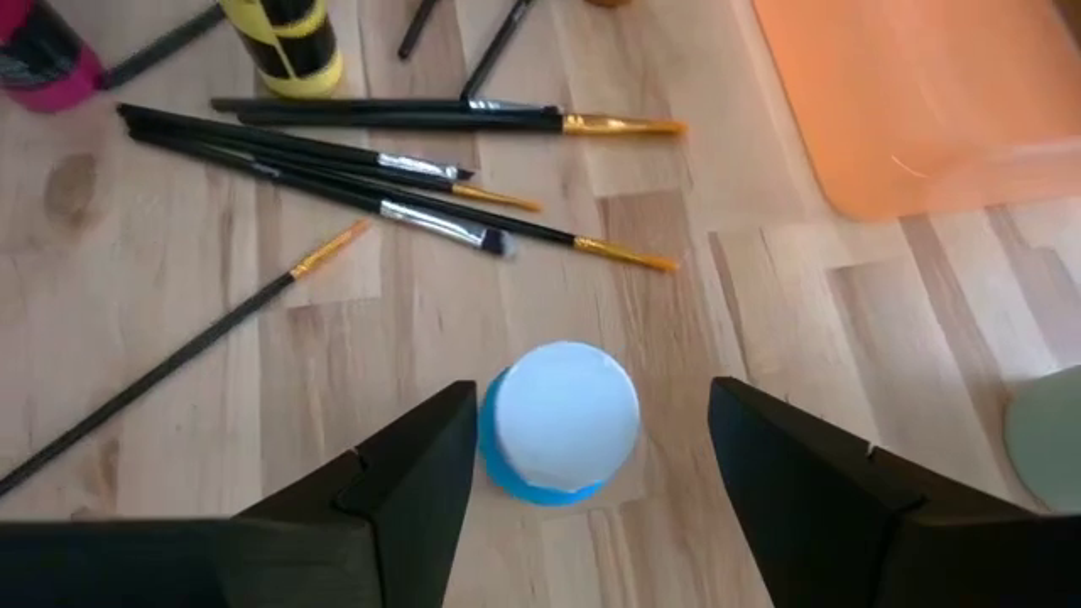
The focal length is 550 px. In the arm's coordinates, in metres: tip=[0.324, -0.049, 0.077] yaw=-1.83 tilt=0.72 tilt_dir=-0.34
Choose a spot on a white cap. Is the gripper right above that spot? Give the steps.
White cap: pixel (564, 397)
Where the gripper would land: (605, 397)
Offset right in the picture ≈ -0.009 m
Offset up in the picture ≈ -0.001 m
Picture right, in the arm's axes = (cos(yaw), sin(yaw)) = (cos(-1.83), sin(-1.83)) = (-0.256, -0.967)
Picture up, in the arm's axes = (-sin(yaw), cos(yaw)) = (0.967, -0.256)
Move = offset right × picture right + offset up × picture up = -0.009 × (-0.256, -0.967) + (-0.001) × (0.967, -0.256) = (0.001, 0.009) m
Goal = tip + move = (0.324, -0.049) + (0.001, 0.009) = (0.325, -0.040) m
Distance to move = √(0.001² + 0.009²) = 0.009 m
Lined up (within 0.02 m)? 0.009 < 0.02, so yes
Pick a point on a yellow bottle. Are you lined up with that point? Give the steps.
Yellow bottle: pixel (282, 26)
Where the gripper would land: (605, 397)
Offset right in the picture ≈ -0.103 m
Offset up in the picture ≈ 0.136 m
Picture right, in the arm's axes = (cos(yaw), sin(yaw)) = (cos(-1.83), sin(-1.83)) = (-0.256, -0.967)
Picture up, in the arm's axes = (-sin(yaw), cos(yaw)) = (0.967, -0.256)
Move = offset right × picture right + offset up × picture up = -0.103 × (-0.256, -0.967) + 0.136 × (0.967, -0.256) = (0.158, 0.065) m
Goal = tip + move = (0.324, -0.049) + (0.158, 0.065) = (0.482, 0.016) m
Distance to move = √(0.158² + 0.065²) = 0.171 m
Lined up (within 0.02 m)? 0.171 ≥ 0.02, so no
